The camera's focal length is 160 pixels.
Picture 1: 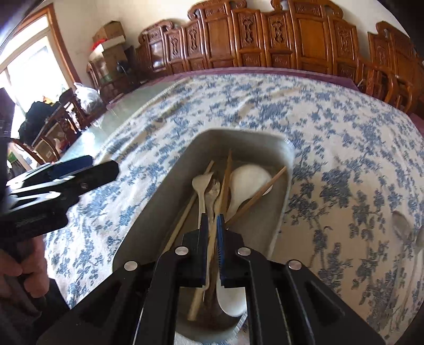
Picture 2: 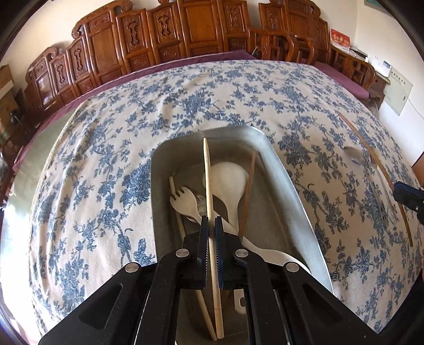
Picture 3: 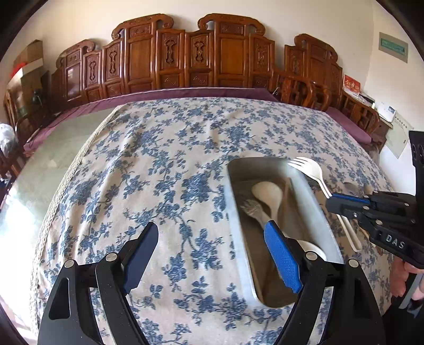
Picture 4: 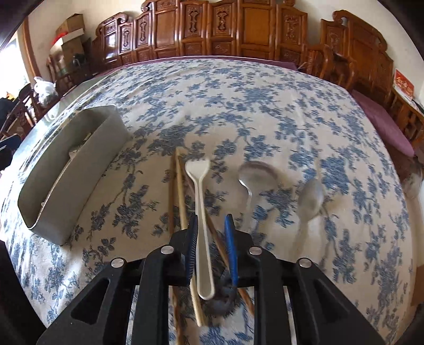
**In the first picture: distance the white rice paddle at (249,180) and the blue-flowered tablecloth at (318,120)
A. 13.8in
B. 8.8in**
B. 8.8in

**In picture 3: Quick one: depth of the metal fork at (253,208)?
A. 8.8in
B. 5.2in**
A. 8.8in

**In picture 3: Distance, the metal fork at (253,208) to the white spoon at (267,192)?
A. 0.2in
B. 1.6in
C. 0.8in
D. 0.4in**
B. 1.6in

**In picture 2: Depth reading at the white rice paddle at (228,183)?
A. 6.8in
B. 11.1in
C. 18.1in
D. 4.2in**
A. 6.8in

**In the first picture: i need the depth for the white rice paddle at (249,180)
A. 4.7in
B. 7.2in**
B. 7.2in

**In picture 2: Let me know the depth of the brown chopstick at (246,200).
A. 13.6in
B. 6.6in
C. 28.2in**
B. 6.6in

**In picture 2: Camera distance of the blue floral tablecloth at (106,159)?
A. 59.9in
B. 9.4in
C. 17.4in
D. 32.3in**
B. 9.4in

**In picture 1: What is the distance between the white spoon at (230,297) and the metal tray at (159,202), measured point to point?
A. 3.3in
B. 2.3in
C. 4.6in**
C. 4.6in

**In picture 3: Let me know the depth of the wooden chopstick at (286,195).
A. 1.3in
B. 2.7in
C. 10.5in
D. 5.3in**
C. 10.5in

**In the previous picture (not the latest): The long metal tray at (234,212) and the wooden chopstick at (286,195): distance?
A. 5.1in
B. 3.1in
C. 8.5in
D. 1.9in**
A. 5.1in

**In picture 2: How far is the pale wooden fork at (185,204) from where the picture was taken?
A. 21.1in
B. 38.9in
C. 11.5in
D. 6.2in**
D. 6.2in

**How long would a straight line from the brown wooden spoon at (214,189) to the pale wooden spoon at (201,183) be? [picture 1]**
0.6in

